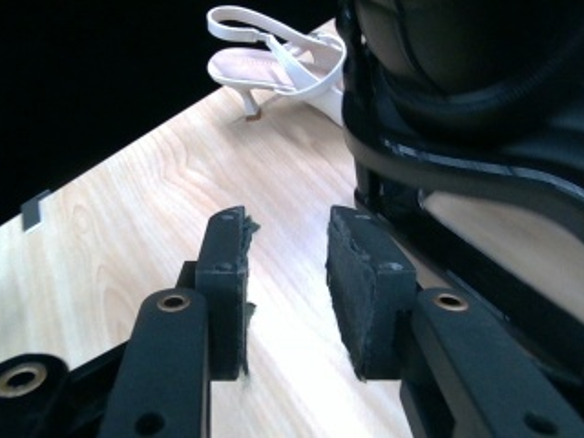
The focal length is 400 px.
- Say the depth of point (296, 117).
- 39.8 centimetres
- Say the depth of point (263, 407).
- 24.1 centimetres
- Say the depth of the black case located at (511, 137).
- 17.4 centimetres
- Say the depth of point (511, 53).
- 15.1 centimetres
